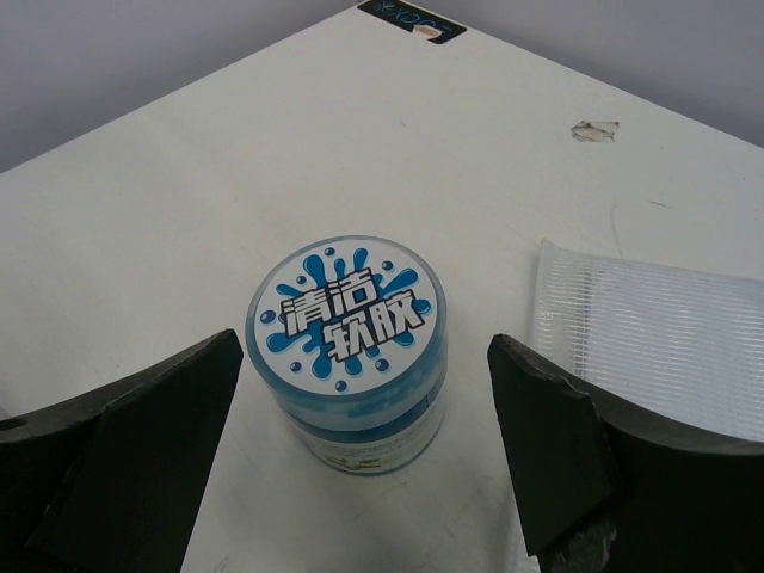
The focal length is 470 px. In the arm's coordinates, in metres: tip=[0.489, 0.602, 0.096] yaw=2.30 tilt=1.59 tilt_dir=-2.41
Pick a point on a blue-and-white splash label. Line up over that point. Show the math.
Blue-and-white splash label: pixel (346, 315)
Going straight down, the gripper lands at: (362, 345)
Offset right in the picture ≈ -0.004 m
Offset up in the picture ≈ 0.004 m
Picture right, in the arm's axes = (cos(yaw), sin(yaw)) = (cos(2.30), sin(2.30)) = (-0.666, 0.746)
Picture up, in the arm's axes = (-sin(yaw), cos(yaw)) = (-0.746, -0.666)
Move = offset right · picture right + offset up · picture up = -0.004 · (-0.666, 0.746) + 0.004 · (-0.746, -0.666) = (0.000, -0.006) m
New position = tip + move = (0.489, 0.602) + (0.000, -0.006) = (0.489, 0.596) m
Distance to move = √(0.000² + (-0.006)²) = 0.006 m
Lined up before moving (within 0.02 m)? 0.006 < 0.02, so yes
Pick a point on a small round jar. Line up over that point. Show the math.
Small round jar: pixel (349, 345)
Going straight down, the gripper lands at: (362, 345)
Offset right in the picture ≈ -0.003 m
Offset up in the picture ≈ -0.007 m
Picture right, in the arm's axes = (cos(yaw), sin(yaw)) = (cos(2.30), sin(2.30)) = (-0.666, 0.746)
Picture up, in the arm's axes = (-sin(yaw), cos(yaw)) = (-0.746, -0.666)
Move = offset right · picture right + offset up · picture up = -0.003 · (-0.666, 0.746) + (-0.007) · (-0.746, -0.666) = (0.007, 0.002) m
New position = tip + move = (0.489, 0.602) + (0.007, 0.002) = (0.496, 0.604) m
Distance to move = √(0.007² + 0.002²) = 0.007 m
Lined up before moving (within 0.02 m)? 0.007 < 0.02, so yes
